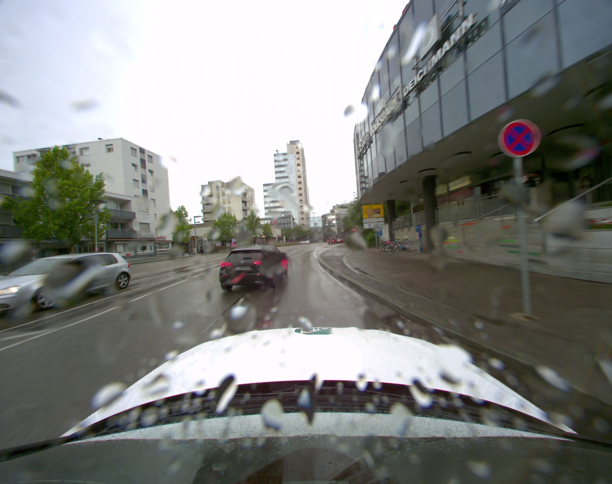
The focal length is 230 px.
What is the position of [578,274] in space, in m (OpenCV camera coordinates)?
(6.16, 0.76, 5.25)

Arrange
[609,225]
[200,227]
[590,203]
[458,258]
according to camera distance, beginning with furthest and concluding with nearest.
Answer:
[200,227]
[458,258]
[590,203]
[609,225]

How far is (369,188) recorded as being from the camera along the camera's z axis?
17.7 m

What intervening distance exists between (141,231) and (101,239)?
11790mm

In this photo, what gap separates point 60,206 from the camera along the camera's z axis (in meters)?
21.3

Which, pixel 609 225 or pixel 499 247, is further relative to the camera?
pixel 499 247

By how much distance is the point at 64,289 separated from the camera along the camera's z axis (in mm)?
6802

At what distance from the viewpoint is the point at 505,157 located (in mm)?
3949

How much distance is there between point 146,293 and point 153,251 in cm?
3516

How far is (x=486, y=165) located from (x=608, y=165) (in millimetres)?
12427

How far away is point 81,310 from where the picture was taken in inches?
243

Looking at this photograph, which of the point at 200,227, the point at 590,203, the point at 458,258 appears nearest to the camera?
the point at 590,203

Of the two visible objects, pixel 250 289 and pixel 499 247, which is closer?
pixel 250 289

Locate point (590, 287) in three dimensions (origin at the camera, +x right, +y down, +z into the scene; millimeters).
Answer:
(5739, 951, 4697)

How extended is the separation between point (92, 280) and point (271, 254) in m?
6.26

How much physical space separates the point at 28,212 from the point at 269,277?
25404 mm

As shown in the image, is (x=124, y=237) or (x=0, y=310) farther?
(x=124, y=237)

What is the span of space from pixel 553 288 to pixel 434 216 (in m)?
10.6

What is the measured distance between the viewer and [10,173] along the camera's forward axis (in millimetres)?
21186

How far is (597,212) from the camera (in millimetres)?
5994

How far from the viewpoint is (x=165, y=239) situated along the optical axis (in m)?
46.3

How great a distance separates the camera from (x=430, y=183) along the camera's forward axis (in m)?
14.9

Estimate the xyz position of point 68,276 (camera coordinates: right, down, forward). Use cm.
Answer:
(-735, 108, 696)
